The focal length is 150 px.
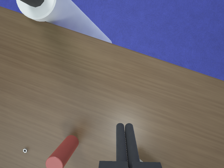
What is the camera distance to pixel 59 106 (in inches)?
13.92

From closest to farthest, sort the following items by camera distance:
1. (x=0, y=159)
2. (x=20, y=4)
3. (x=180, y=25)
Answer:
(x=20, y=4), (x=0, y=159), (x=180, y=25)

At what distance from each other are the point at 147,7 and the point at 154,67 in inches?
36.22

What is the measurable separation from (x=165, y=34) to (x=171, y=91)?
0.881 m

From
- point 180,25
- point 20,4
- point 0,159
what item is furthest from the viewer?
point 180,25

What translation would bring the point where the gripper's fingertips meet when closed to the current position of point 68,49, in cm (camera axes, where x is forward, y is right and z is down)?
(18.0, -10.7, -12.2)

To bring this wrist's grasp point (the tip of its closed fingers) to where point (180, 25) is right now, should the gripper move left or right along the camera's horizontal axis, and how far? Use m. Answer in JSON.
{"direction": "right", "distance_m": 0.462}

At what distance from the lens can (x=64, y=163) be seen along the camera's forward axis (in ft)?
0.936

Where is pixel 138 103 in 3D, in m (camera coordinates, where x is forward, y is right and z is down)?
(0.328, 0.057, 0.042)

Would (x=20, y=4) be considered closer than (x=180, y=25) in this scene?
Yes

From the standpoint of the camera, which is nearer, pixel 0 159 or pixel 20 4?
pixel 20 4

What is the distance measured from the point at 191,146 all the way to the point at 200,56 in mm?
925

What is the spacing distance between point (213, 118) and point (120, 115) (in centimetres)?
19.3

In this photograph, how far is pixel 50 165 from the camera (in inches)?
11.01

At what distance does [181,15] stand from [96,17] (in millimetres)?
598

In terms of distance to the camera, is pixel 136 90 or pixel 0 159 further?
pixel 0 159

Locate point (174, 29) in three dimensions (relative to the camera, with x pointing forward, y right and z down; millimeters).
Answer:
(1062, 438, -387)

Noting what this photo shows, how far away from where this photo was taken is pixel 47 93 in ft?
1.159

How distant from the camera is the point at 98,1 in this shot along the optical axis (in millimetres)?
1104

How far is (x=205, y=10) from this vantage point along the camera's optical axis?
1.020m

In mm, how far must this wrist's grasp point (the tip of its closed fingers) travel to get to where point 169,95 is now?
198

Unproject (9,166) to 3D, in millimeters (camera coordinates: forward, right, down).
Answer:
(397, -268, 217)

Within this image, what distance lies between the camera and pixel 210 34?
3.402ft

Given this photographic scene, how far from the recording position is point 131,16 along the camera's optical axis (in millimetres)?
1088

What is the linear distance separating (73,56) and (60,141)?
20.7 cm

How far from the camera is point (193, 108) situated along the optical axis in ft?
1.029

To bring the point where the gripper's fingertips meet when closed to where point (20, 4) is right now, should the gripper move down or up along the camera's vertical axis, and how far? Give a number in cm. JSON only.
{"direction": "up", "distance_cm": 20.8}
